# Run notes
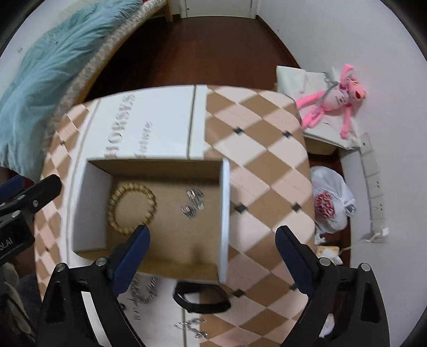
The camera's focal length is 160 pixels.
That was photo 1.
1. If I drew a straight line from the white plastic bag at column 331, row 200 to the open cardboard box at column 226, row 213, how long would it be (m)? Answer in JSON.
{"value_m": 0.523}
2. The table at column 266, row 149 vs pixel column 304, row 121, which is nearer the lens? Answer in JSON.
{"value": "table at column 266, row 149"}
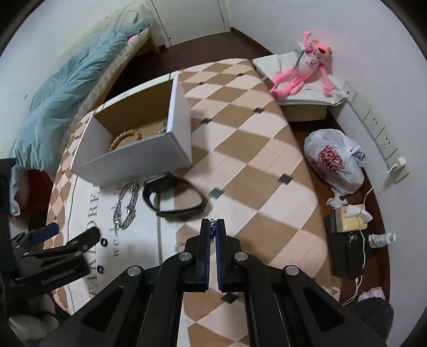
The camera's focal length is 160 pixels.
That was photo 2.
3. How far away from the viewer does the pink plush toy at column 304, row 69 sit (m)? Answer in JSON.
{"value_m": 0.524}
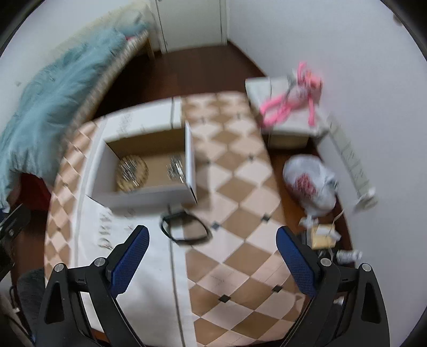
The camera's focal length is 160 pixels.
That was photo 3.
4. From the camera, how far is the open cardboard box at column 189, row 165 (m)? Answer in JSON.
{"value_m": 0.227}
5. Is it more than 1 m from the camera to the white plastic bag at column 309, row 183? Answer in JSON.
{"value": false}
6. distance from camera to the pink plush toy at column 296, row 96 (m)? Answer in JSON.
{"value_m": 0.642}
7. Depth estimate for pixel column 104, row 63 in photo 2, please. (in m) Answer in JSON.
{"value_m": 0.582}
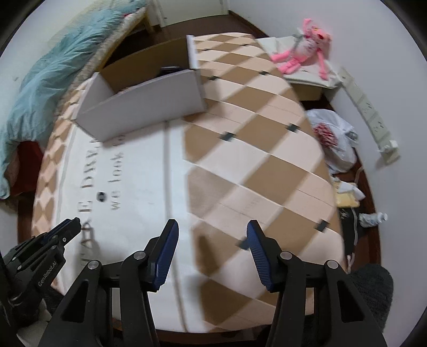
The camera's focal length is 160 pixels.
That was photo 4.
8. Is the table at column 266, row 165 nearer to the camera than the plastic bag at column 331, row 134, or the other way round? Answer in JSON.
{"value": "table"}
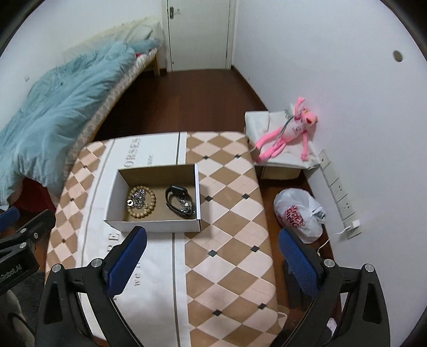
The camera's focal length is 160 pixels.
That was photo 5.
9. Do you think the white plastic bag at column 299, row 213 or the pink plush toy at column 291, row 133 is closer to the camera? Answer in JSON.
{"value": "white plastic bag"}
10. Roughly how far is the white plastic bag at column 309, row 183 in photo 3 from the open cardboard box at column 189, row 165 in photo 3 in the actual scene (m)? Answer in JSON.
{"value_m": 0.519}
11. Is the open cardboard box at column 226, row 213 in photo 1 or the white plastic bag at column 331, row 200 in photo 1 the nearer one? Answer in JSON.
{"value": "open cardboard box"}
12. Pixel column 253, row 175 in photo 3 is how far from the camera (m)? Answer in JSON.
{"value_m": 0.293}
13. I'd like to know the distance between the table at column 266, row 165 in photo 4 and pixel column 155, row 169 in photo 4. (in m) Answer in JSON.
{"value_m": 0.128}
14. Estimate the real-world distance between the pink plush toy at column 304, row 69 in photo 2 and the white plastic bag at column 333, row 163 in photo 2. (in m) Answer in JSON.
{"value_m": 0.451}
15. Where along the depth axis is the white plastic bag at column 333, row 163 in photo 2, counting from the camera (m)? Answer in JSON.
{"value_m": 0.432}
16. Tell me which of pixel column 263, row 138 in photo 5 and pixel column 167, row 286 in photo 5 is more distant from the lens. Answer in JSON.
{"value": "pixel column 263, row 138 in photo 5"}
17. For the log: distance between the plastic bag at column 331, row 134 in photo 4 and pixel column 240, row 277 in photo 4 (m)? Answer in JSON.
{"value_m": 0.552}
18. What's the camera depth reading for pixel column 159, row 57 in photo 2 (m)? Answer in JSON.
{"value_m": 1.528}
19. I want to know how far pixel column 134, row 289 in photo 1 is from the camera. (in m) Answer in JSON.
{"value_m": 0.182}
